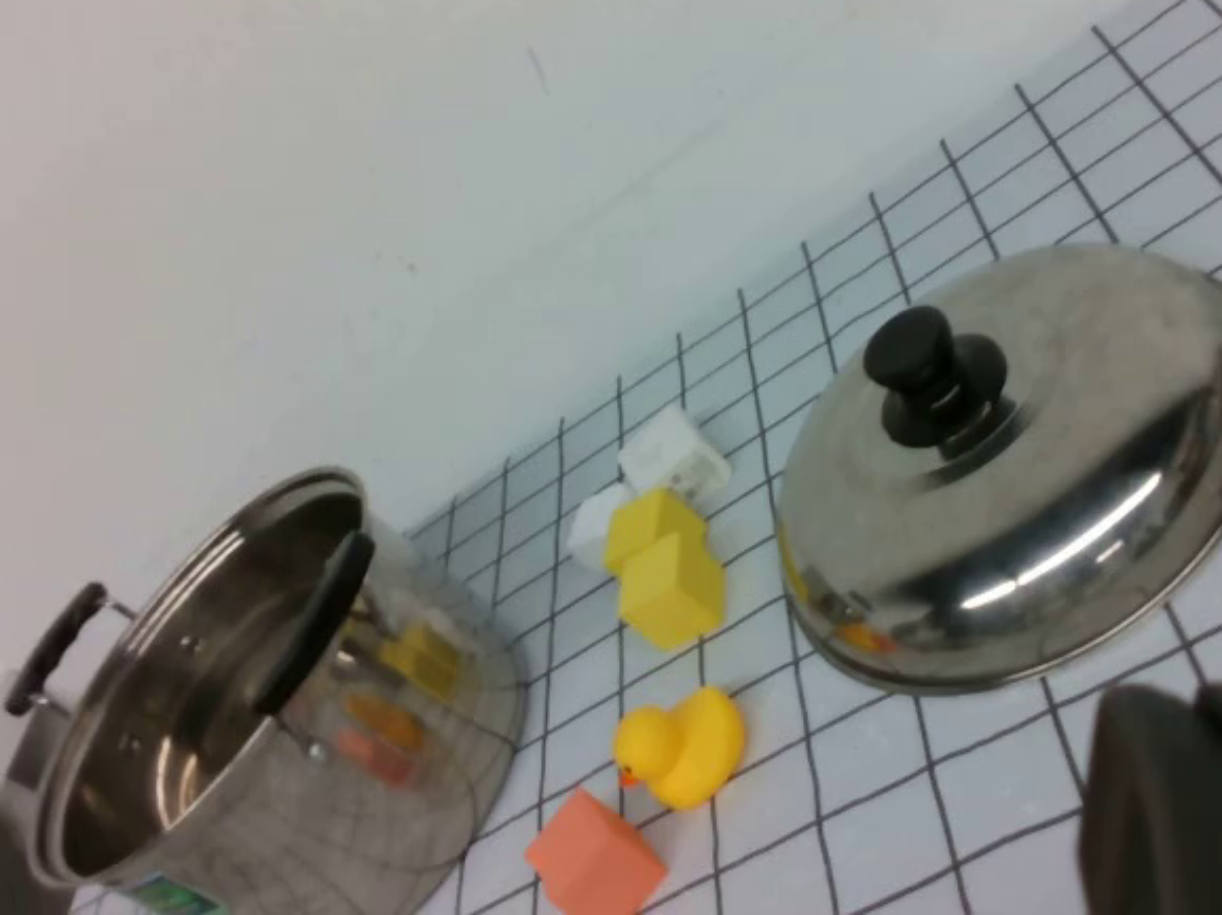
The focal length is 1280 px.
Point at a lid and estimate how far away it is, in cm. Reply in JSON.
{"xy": [1037, 474], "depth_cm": 46.2}
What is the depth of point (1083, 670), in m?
0.445
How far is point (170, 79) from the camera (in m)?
0.695
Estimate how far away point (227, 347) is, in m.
0.799
